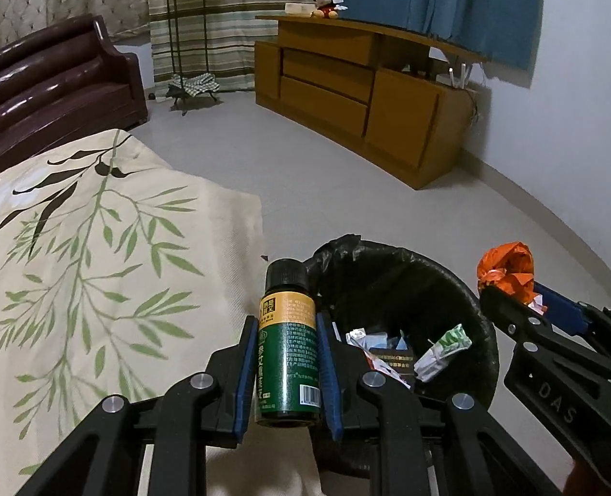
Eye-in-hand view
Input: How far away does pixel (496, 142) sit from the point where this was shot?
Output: Close to 131.3 centimeters.
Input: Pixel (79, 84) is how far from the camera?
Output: About 140.6 centimeters from the camera.
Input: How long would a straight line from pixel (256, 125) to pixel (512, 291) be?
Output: 178.9 centimeters
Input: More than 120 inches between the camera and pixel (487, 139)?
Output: No
